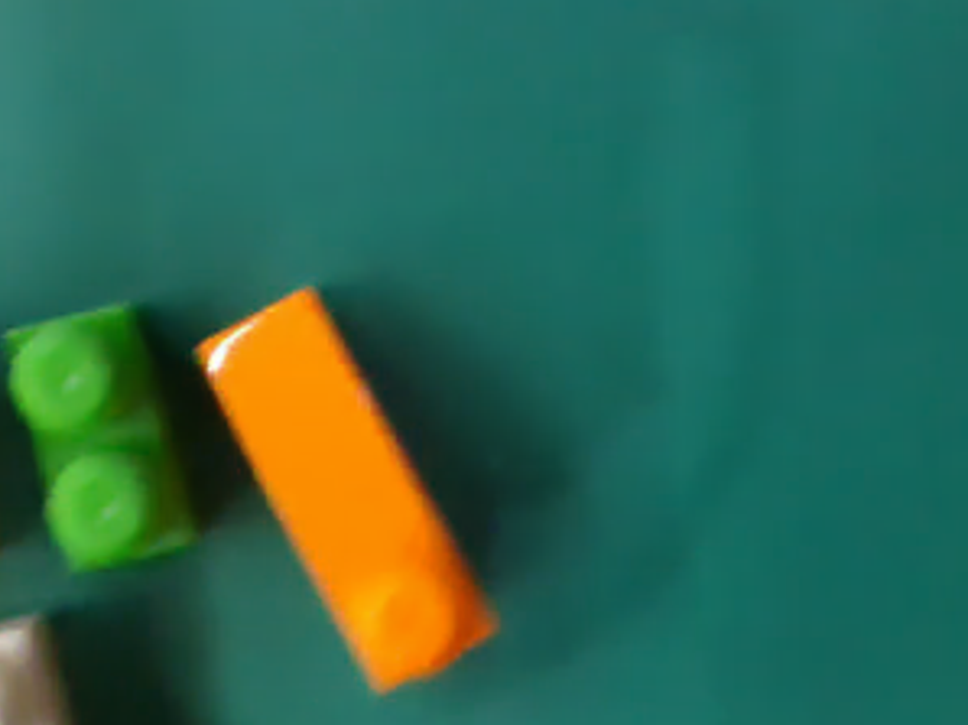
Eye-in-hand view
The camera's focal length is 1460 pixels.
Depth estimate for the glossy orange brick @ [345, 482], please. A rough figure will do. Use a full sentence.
Seen from the camera, the glossy orange brick @ [345, 482] lies at a depth of 0.35 m.

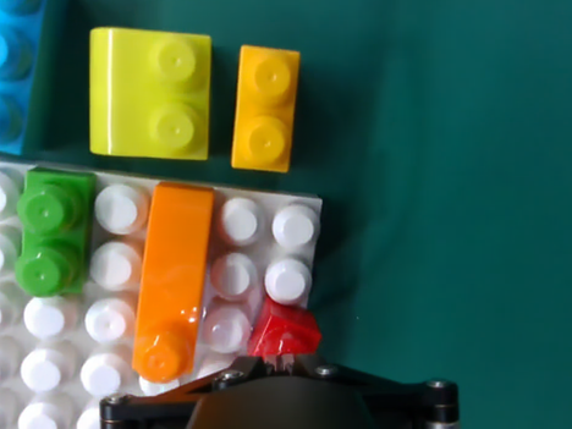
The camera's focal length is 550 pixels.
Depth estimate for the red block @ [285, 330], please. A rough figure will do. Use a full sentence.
Seen from the camera, the red block @ [285, 330] lies at a depth of 0.30 m.

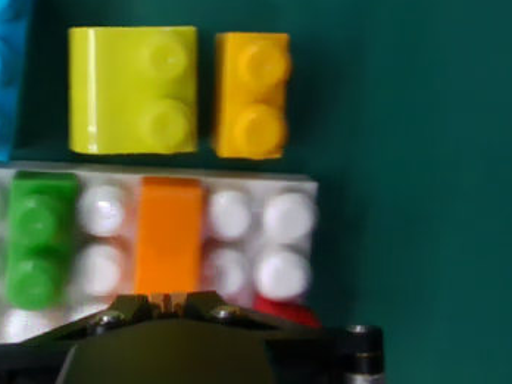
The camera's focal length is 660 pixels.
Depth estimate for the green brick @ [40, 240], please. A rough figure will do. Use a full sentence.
Seen from the camera, the green brick @ [40, 240] lies at a depth of 0.32 m.

